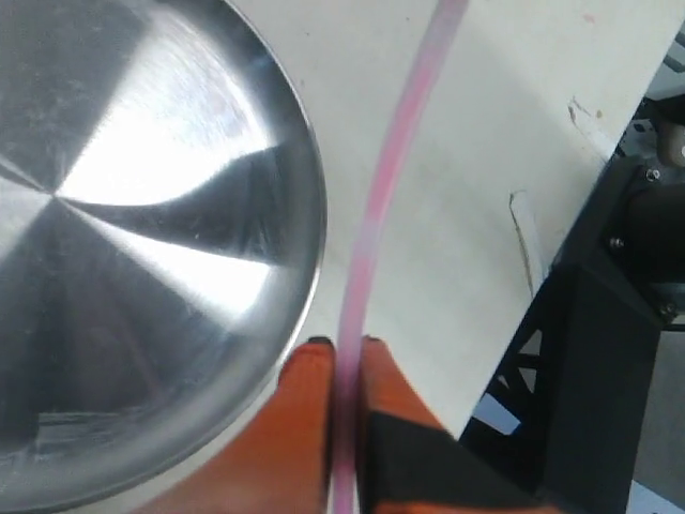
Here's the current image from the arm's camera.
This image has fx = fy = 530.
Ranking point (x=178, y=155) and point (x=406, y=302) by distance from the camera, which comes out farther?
Point (x=406, y=302).
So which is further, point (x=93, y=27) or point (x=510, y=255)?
Point (x=510, y=255).
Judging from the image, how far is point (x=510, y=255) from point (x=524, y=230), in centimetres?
2.2 centimeters.
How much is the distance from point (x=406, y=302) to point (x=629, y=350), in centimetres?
18.6 centimeters.
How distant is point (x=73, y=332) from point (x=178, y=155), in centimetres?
9.6 centimeters.
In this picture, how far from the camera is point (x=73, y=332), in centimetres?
23.9 centimeters.
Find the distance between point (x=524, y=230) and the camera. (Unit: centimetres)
36.7 centimeters.
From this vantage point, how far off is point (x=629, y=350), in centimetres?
38.6 centimeters.
